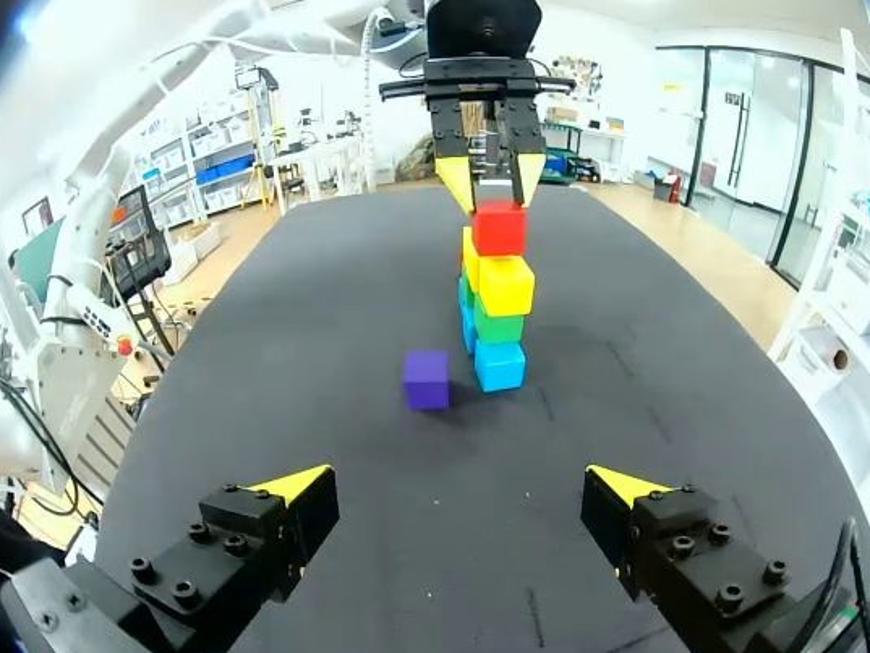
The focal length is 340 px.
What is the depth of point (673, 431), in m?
0.225
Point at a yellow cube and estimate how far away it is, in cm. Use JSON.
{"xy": [506, 277], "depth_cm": 21.4}
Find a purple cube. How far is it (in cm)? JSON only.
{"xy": [426, 367], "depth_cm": 23.4}
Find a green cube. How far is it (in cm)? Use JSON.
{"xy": [491, 329], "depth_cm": 24.0}
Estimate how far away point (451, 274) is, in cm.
39.3
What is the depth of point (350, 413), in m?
0.238
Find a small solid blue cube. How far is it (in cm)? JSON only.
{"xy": [499, 362], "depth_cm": 24.1}
